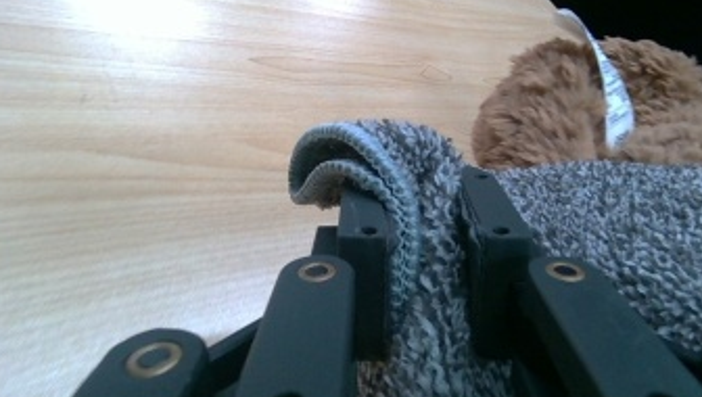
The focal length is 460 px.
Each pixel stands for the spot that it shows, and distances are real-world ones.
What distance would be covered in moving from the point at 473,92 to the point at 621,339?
0.302m

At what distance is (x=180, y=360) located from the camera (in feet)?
0.203

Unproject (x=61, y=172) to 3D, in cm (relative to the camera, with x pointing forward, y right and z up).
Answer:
(16.4, -10.0, 0.9)

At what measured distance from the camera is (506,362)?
0.278 feet

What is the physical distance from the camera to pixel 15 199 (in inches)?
6.01

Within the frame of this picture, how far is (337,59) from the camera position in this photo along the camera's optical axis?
11.05 inches

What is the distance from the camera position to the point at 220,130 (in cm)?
20.7

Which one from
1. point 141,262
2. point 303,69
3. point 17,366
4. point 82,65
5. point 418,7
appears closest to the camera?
point 17,366

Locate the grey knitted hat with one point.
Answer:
(615, 243)

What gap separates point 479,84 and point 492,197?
0.912 ft

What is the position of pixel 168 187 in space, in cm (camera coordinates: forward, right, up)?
(17.9, -6.9, 0.4)

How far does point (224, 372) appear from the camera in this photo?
0.234ft

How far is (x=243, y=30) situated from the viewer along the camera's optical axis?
0.256m

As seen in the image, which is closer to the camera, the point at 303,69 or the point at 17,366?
the point at 17,366

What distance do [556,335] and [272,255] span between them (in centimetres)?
13.3

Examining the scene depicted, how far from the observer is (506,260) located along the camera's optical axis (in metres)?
0.081

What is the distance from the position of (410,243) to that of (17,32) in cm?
18.9

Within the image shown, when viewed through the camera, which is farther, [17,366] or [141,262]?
[141,262]
